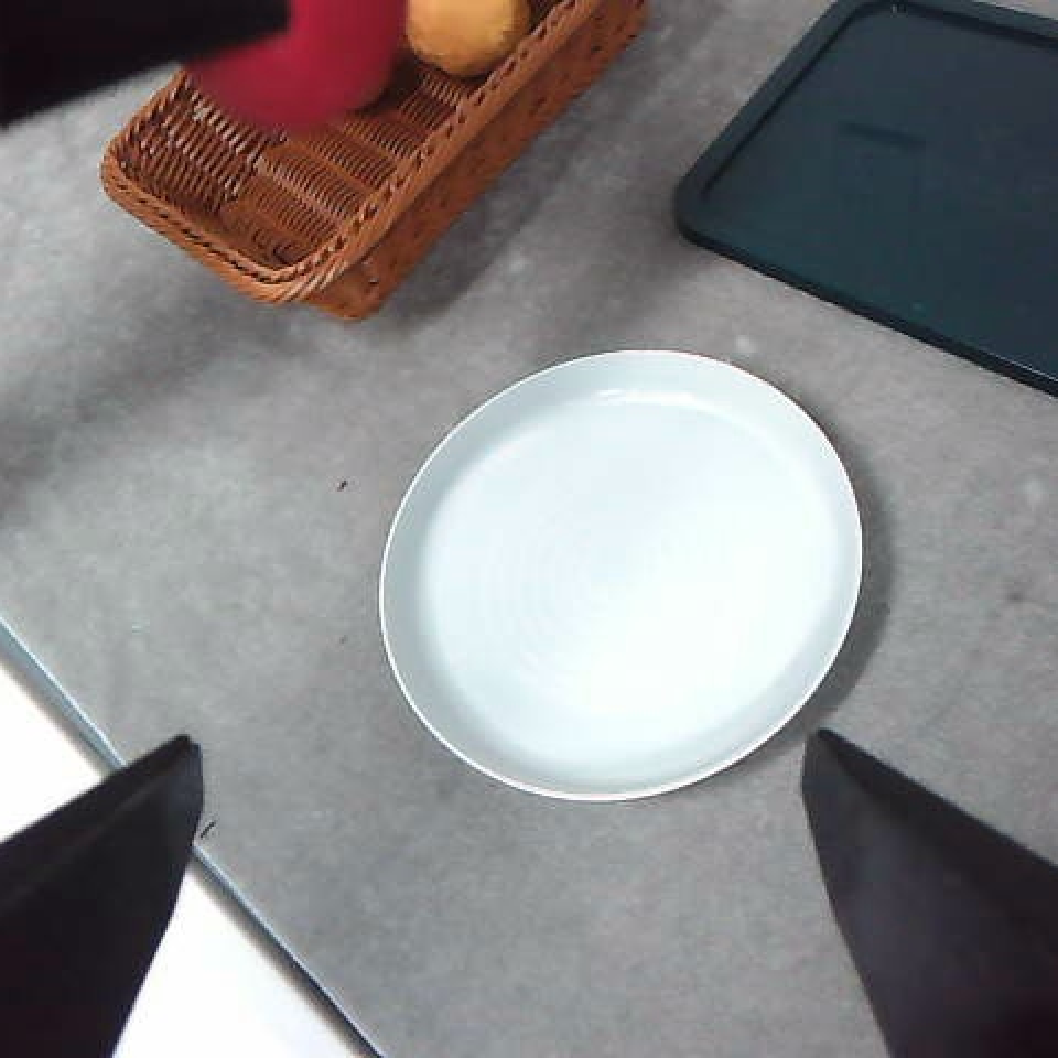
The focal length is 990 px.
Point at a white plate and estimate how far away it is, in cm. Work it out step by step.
Pixel: (466, 664)
Edges: (380, 576), (860, 576)
Apparent size = 860 - 380 = 480 px
Real size ~ 18.5 cm
Depth = focal length * real size / apparent size = 990 * 18.5 / 480 = 38.2 cm
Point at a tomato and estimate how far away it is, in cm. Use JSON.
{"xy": [311, 54], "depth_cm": 27.0}
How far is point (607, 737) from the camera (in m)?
0.361
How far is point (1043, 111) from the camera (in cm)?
41.7
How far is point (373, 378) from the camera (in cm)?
48.2
